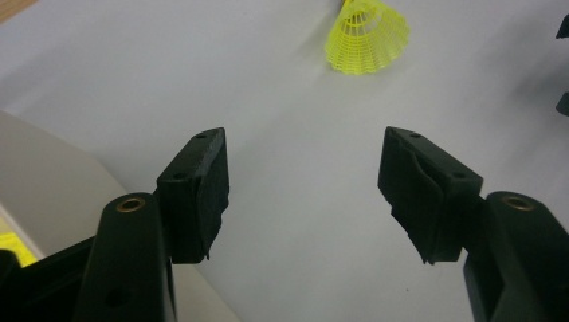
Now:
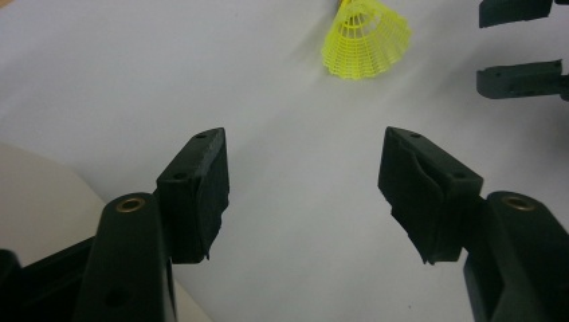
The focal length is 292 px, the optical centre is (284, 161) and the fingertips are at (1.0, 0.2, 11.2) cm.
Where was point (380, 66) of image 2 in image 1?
[381, 62]
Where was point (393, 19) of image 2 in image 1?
[393, 17]
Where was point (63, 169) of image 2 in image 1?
[86, 155]
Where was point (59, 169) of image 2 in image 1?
[82, 155]
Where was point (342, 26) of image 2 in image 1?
[345, 24]
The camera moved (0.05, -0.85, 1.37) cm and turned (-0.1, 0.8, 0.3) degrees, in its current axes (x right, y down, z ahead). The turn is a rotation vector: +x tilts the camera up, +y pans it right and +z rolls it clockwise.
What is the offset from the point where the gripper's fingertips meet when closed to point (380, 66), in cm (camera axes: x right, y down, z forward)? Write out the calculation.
In image 1: (381, 62)
Lens distortion: small
Corrected for the turn = (381, 62) rotated by (0.1, -0.8, -0.3) degrees = (376, 61)
Disparity in y = 61 - 66 = -5 px, too small to triangulate
Depth ≈ 24.2 cm
Right of the camera = (x - centre x) · depth / focal length = (380 - 284) · 24.2 / 292 = 8.0 cm
Down from the camera = (y - centre y) · depth / focal length = (66 - 161) · 24.2 / 292 = -7.9 cm
Offset = (right, down, depth) - fingertips = (8.0, -7.9, 24.2) - (1.0, 0.2, 11.2) = (7.0, -8.1, 13.0) cm
Between the fingers? no
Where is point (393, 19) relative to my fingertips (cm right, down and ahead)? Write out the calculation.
In image 1: (393, 17)
Lens distortion: small
Corrected for the turn = (393, 17) rotated by (0.1, -0.8, -0.3) degrees = (388, 17)
Disparity in x = 388 - 393 = -5 px, too small to triangulate
Depth ≈ 21.0 cm
Right of the camera = (x - centre x) · depth / focal length = (393 - 284) · 21.0 / 292 = 7.8 cm
Down from the camera = (y - centre y) · depth / focal length = (19 - 161) · 21.0 / 292 = -10.2 cm
Offset = (right, down, depth) - fingertips = (7.8, -10.2, 21.0) - (1.0, 0.2, 11.2) = (6.8, -10.4, 9.8) cm
Between the fingers? no
